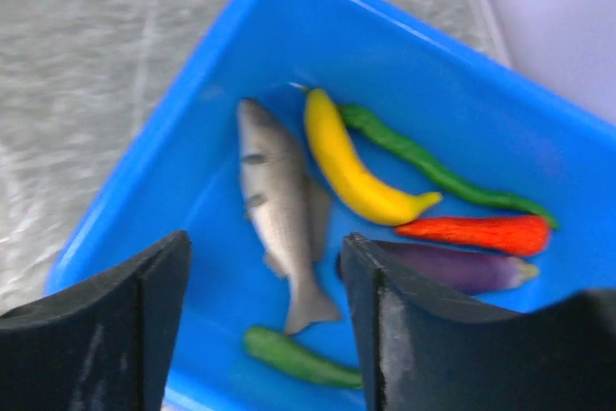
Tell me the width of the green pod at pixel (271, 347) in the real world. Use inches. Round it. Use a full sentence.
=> A gripper closing on the green pod at pixel (271, 347) needs an opening of about 1 inch.
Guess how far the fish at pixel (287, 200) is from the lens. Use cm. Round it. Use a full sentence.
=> In this image, the depth of the fish at pixel (287, 200) is roughly 34 centimetres.
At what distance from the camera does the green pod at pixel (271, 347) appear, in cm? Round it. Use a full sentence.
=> Measured from the camera, the green pod at pixel (271, 347) is 32 centimetres away.
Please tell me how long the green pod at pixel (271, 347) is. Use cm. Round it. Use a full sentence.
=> Judging from the image, the green pod at pixel (271, 347) is about 11 centimetres long.
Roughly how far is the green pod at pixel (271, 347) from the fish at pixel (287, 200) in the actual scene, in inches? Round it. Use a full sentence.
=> The segment joining the green pod at pixel (271, 347) and the fish at pixel (287, 200) has a length of 5 inches.
